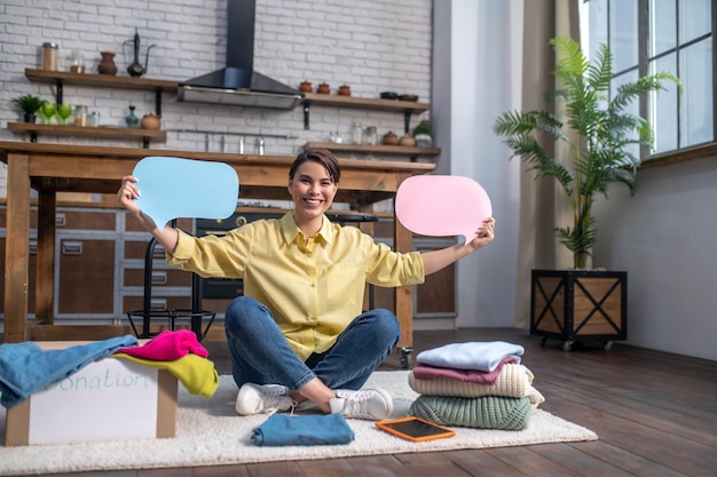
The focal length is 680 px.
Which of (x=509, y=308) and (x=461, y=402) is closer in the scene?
(x=461, y=402)

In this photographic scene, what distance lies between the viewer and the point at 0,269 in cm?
417

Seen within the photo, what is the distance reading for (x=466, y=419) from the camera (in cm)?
169

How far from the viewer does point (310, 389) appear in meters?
1.70

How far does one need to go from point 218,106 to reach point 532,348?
2865 mm

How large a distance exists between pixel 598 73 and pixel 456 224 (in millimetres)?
2244

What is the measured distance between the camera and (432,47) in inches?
216

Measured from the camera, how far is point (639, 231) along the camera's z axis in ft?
12.6

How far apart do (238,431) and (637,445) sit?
940mm

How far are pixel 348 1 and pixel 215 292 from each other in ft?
8.32

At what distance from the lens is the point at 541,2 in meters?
4.54

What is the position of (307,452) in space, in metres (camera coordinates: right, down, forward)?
(-0.11, 0.46, 1.45)

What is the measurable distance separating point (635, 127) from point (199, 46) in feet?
10.1

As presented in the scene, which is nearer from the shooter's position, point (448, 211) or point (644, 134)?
point (448, 211)

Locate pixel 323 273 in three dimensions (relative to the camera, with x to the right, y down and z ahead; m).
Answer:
(-0.10, 0.10, 1.90)

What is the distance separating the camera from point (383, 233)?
4684mm

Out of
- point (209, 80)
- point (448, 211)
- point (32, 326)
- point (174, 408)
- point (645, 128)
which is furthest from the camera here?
point (209, 80)

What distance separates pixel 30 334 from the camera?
2791mm

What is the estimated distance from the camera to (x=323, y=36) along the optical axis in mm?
5238

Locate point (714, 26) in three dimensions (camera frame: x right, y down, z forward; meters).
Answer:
(1.79, -1.07, 3.43)

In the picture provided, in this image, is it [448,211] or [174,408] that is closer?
[174,408]

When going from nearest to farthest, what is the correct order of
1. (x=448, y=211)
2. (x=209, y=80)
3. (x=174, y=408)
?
(x=174, y=408) < (x=448, y=211) < (x=209, y=80)

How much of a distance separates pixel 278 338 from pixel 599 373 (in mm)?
1633
